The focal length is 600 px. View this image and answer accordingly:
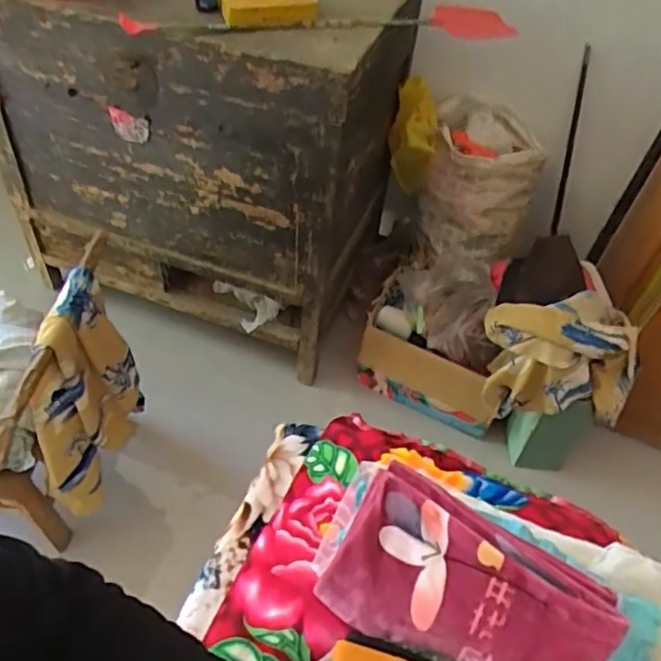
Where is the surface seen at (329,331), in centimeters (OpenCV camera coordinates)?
(-0.4, 0.3, 178.8)

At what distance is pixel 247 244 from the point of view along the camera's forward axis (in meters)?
1.402

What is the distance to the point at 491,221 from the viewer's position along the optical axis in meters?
1.650

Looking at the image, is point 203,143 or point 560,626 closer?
point 560,626

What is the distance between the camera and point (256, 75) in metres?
1.130

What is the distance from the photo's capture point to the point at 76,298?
1.100 m

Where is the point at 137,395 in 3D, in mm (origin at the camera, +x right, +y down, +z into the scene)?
(-407, 137, 1258)

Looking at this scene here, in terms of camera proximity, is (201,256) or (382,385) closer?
(201,256)

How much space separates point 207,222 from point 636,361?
3.550 feet

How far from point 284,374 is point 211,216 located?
0.594 metres

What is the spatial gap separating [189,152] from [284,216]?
29.0 cm

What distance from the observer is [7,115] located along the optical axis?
152.5 centimetres

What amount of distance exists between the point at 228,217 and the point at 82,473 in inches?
26.05

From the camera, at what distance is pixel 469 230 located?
1.674 metres

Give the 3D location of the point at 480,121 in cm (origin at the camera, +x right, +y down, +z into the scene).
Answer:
(40.0, -55.9, 159.9)

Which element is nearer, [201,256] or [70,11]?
[70,11]

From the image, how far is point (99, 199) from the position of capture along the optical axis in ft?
5.308

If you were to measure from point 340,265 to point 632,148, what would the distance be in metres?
0.891

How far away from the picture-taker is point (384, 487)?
2.751 feet

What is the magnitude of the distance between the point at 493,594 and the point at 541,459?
36.40 inches

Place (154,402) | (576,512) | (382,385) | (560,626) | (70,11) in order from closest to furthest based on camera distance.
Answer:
(560,626)
(576,512)
(70,11)
(382,385)
(154,402)

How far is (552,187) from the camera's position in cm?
163.3

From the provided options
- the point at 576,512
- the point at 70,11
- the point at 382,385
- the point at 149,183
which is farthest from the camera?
the point at 382,385
